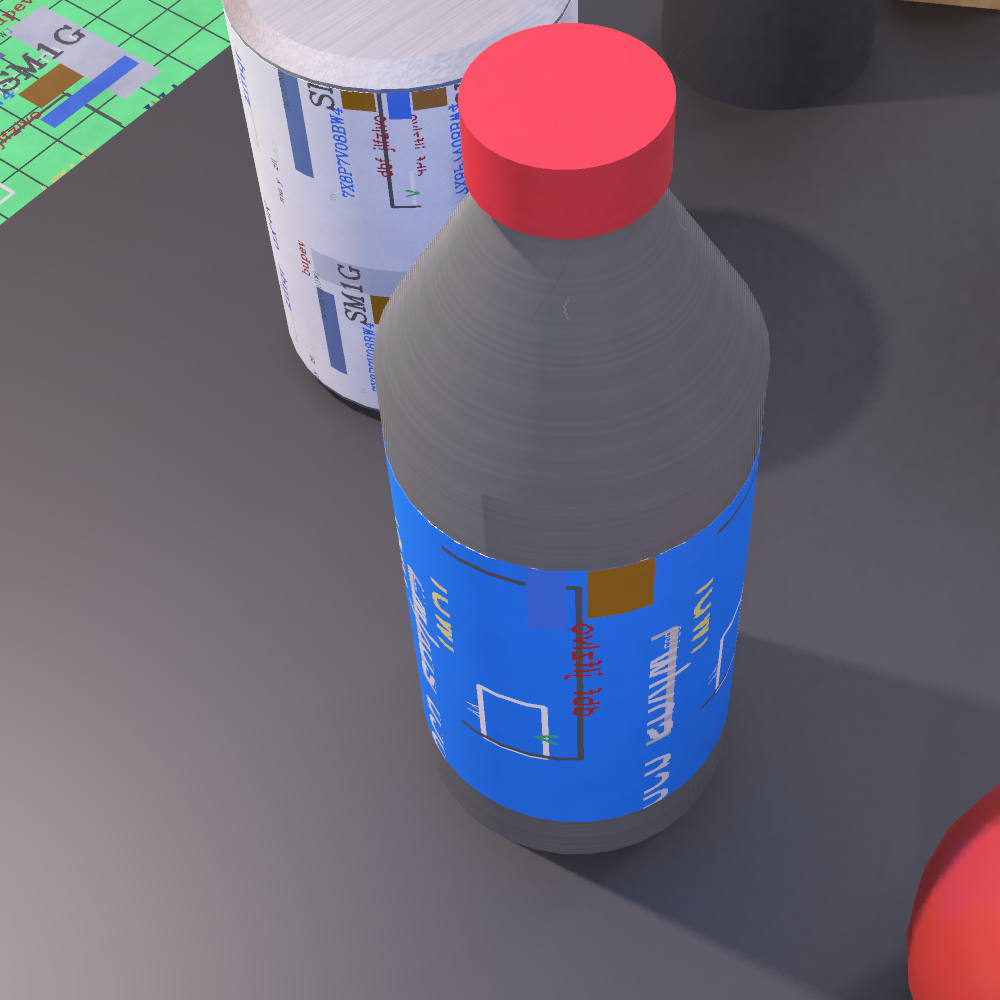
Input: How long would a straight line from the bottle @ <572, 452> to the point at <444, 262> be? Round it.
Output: about 3 cm
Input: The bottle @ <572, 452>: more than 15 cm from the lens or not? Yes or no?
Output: yes
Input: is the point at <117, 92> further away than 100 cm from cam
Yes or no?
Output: yes
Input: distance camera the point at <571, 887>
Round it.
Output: about 36 cm
